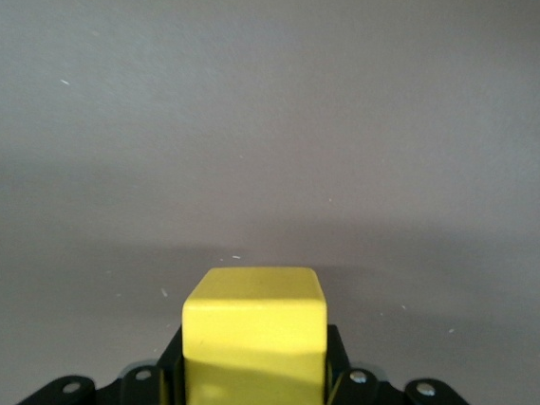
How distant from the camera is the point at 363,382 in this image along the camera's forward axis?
108 mm

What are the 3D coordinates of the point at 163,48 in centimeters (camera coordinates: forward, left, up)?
(22.2, 6.3, 9.1)

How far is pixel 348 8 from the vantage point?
214 mm

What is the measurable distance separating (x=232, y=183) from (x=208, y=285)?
9.0cm

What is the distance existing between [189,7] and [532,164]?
22.9 cm

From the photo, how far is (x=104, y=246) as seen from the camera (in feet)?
0.788

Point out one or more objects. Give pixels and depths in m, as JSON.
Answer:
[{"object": "block", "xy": [255, 348], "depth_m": 0.131}]

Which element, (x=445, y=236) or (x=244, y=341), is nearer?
(x=244, y=341)

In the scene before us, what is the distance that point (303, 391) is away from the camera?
131mm

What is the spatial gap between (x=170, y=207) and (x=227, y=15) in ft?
0.394

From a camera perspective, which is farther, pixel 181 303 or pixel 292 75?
pixel 181 303

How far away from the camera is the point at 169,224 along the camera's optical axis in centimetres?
23.6

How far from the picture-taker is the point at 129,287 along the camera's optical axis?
243mm

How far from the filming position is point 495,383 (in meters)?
0.240

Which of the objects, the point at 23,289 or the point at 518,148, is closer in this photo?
the point at 518,148

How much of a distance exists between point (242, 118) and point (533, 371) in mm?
258

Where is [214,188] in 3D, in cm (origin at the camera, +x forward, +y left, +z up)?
(23.2, 3.5, 0.9)

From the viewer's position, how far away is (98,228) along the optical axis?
0.784 feet
